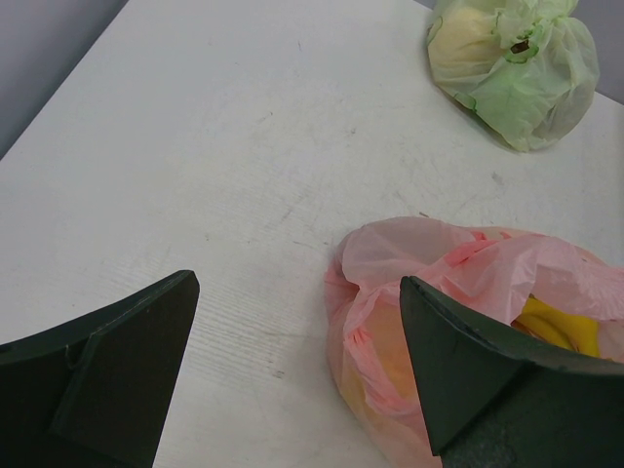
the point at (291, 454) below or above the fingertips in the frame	below
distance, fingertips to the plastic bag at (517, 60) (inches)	17.4
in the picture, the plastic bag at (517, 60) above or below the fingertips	above
